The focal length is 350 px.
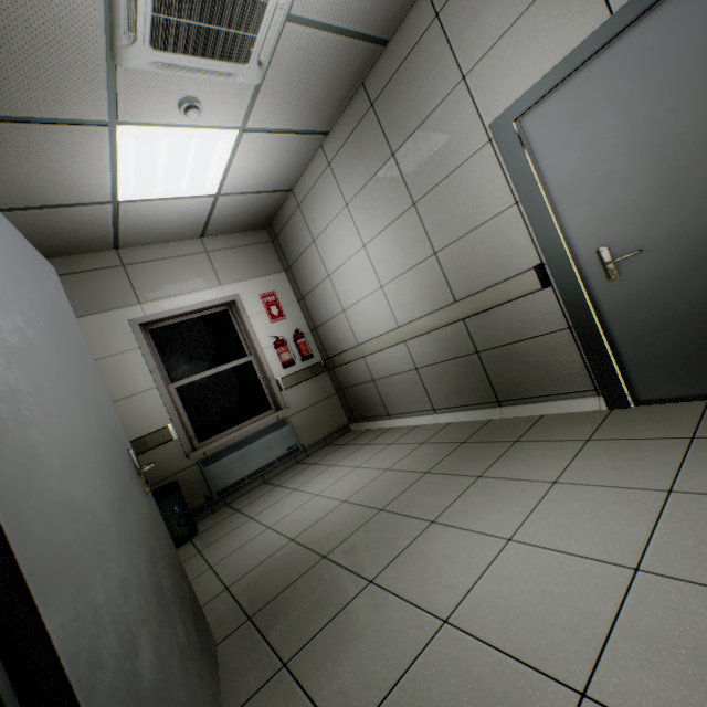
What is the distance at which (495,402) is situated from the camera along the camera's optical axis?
3256 mm

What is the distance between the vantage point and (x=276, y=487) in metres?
4.04

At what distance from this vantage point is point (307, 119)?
11.0 ft

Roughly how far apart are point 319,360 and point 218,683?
4.07m

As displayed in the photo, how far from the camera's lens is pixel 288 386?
4.92m

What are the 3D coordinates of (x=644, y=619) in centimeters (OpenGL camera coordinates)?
(89, -81, -108)

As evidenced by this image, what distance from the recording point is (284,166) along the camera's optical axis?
3941 millimetres

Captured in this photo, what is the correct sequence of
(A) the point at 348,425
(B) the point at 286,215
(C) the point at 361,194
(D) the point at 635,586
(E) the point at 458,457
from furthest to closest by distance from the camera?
(A) the point at 348,425 → (B) the point at 286,215 → (C) the point at 361,194 → (E) the point at 458,457 → (D) the point at 635,586

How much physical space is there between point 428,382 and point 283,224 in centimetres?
300

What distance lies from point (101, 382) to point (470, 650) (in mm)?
1881

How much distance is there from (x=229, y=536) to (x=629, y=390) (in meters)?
3.39

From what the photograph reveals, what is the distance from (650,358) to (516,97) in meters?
1.91

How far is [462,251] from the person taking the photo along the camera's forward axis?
301 centimetres

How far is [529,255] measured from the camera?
261cm

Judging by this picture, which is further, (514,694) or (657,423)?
(657,423)

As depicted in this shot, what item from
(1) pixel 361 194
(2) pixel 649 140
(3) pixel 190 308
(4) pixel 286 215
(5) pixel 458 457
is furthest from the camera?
(4) pixel 286 215

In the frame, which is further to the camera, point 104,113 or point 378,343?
point 378,343

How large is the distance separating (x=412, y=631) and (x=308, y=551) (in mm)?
1095

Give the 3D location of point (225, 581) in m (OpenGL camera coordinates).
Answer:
(-0.86, -1.54, -2.39)

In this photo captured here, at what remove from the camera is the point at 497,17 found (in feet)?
7.47

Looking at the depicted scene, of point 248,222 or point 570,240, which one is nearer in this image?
point 570,240

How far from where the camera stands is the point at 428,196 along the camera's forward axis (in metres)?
3.08

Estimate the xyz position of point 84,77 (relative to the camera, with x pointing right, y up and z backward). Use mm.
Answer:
(-1654, 1695, -2174)
